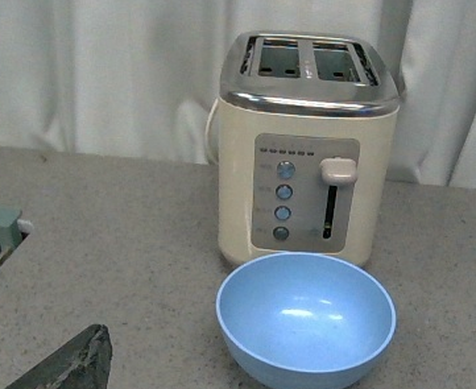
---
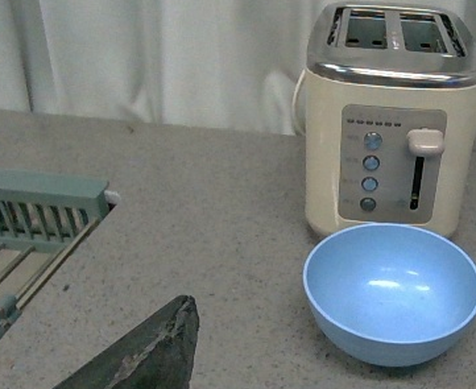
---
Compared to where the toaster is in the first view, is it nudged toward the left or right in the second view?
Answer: Right
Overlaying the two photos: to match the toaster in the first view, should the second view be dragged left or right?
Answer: Left
